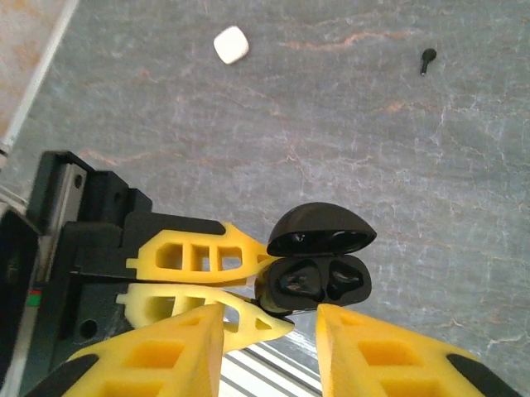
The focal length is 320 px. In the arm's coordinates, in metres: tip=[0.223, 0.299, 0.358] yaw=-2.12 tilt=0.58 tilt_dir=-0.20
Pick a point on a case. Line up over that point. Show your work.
Case: pixel (320, 279)
Going straight down, the gripper lands at: (287, 295)
Offset right in the image: about 0.012 m
Offset up in the image: about 0.005 m
Image right, in the arm's axes = (cos(yaw), sin(yaw)) = (cos(-2.12), sin(-2.12)) = (-0.522, -0.853)
Image up, in the arm's axes = (-sin(yaw), cos(yaw)) = (0.853, -0.522)
Move = offset right * image right + offset up * image up = 0.012 * (-0.522, -0.853) + 0.005 * (0.853, -0.522) = (-0.002, -0.013) m
Target = tip + move = (0.223, 0.299) + (-0.002, -0.013) = (0.221, 0.286) m
Distance to move = sqrt((-0.002)^2 + (-0.013)^2) = 0.013 m
Lined up to begin with (within 0.02 m)? 0.013 < 0.02, so yes
